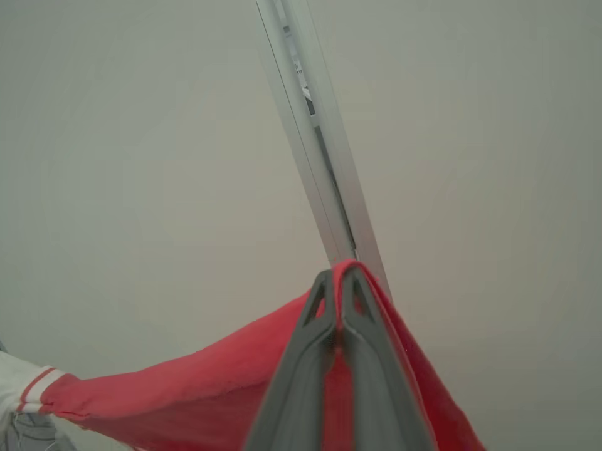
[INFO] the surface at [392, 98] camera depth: 35.5 cm
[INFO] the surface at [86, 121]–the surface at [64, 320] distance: 43.3 cm
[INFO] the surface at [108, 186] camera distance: 56.9 cm
